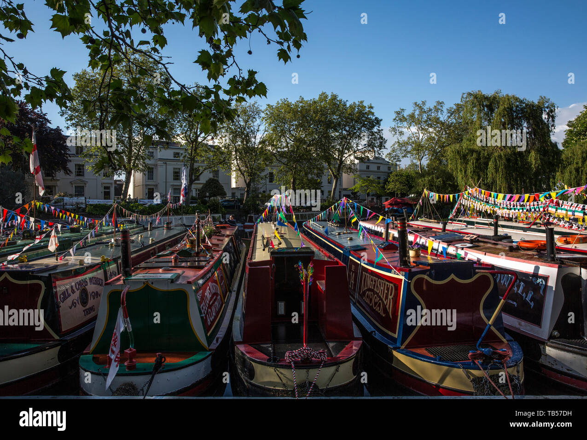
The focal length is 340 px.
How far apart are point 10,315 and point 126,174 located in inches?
1103

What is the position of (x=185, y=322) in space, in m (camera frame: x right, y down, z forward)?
(-1.81, 1.72, 5.72)

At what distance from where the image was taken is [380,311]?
694 centimetres

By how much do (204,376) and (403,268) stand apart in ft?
12.6

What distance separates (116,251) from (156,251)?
88.0 inches

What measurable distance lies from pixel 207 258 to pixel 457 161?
78.6 ft

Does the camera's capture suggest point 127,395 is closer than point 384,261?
Yes

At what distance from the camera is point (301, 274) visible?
5.93m

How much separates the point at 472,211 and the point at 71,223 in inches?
871

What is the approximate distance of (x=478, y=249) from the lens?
871 centimetres

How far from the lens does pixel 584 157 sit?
23.6m

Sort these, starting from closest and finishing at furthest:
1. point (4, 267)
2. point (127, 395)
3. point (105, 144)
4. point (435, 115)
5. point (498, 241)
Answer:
point (105, 144) < point (127, 395) < point (4, 267) < point (498, 241) < point (435, 115)

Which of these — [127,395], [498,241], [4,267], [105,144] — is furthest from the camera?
[498,241]

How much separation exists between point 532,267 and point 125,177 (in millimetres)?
32377

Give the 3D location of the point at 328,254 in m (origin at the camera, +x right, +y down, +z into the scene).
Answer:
(0.91, 0.91, 8.98)

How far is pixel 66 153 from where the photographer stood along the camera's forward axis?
1444 inches

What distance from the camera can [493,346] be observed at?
576 centimetres

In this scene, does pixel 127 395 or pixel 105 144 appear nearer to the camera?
pixel 105 144

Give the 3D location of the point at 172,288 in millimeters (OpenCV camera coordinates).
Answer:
(-2012, 1144, 5688)

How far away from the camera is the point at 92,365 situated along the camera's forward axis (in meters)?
5.19

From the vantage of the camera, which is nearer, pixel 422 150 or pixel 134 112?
pixel 134 112

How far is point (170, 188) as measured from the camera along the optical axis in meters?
53.0

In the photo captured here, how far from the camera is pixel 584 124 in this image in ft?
109
